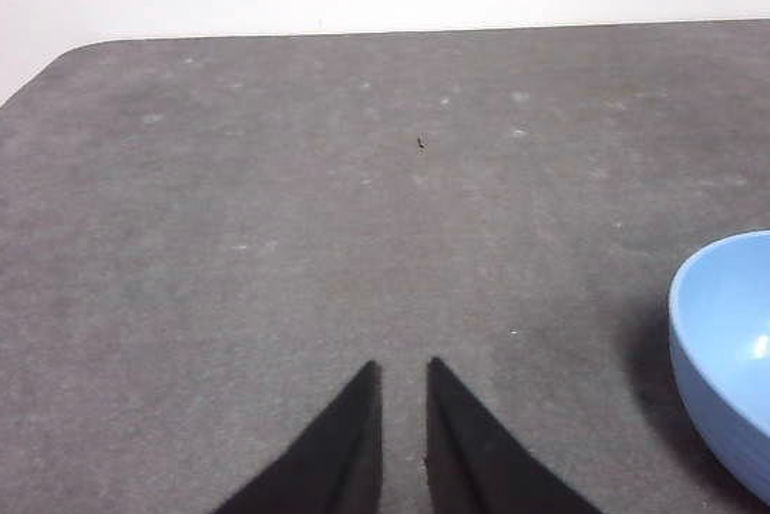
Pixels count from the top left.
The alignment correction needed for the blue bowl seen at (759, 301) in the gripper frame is 6.0 inches to the right and 2.3 inches down.
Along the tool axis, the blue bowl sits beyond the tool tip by 5.8 inches.
